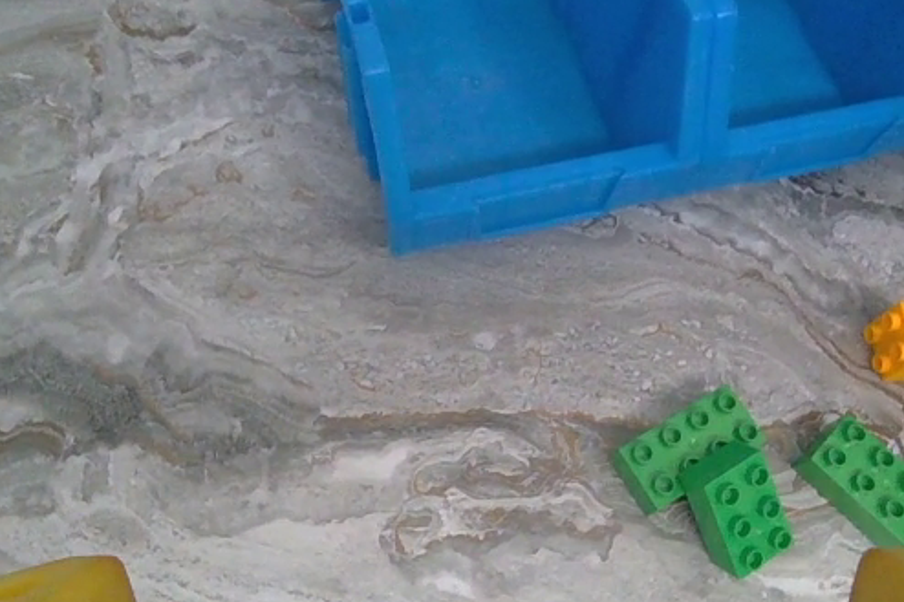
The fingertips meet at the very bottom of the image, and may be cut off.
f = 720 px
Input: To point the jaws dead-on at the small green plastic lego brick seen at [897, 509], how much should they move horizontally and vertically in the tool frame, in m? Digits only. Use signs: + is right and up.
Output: 0.184, -0.141
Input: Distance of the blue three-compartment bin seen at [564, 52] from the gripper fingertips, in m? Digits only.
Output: 0.395
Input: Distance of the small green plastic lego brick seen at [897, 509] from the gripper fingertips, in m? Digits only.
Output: 0.296
